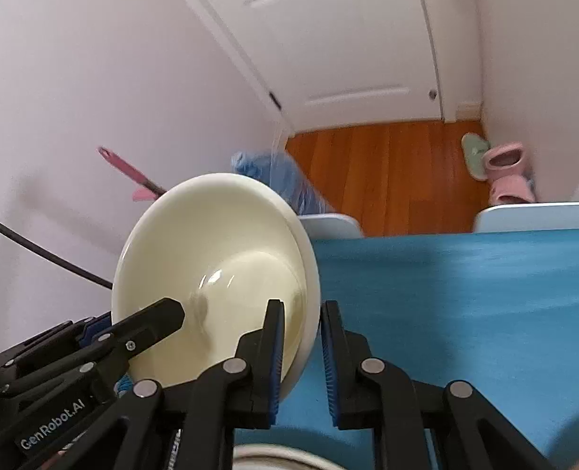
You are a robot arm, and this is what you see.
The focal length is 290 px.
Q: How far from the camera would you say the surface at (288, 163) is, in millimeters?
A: roughly 920 millimeters
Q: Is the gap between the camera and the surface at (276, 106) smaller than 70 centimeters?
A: no
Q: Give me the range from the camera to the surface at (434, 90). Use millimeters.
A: roughly 1005 millimeters
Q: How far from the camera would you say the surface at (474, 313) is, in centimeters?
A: roughly 18.7 centimeters
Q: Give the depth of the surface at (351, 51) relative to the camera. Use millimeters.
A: roughly 960 millimeters
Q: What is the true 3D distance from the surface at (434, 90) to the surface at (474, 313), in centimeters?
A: roughly 115.0 centimeters
